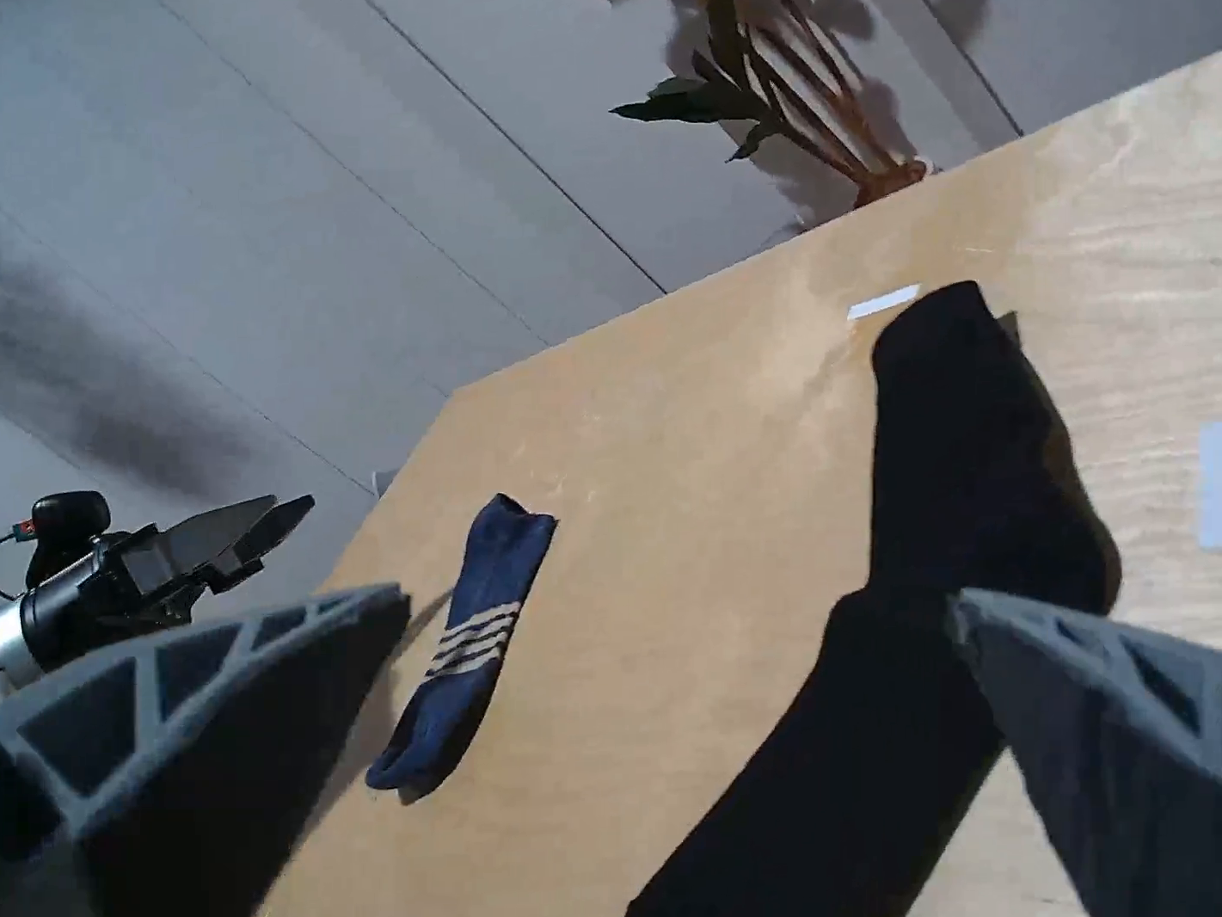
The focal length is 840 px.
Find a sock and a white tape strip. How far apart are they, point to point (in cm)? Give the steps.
Sock: at (503, 554), depth ≈ 54.4 cm
White tape strip: at (1221, 458), depth ≈ 23.9 cm
Difference across the image ≈ 29.4 cm
Depth difference = 54.4 - 23.9 = 30.5 cm
Distance = √(difference across the image² + depth difference²) = √(29.4² + 30.5²) = 42.4 cm
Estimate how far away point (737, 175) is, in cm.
229.7
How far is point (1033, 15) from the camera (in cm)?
167.9
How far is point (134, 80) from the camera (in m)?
2.275
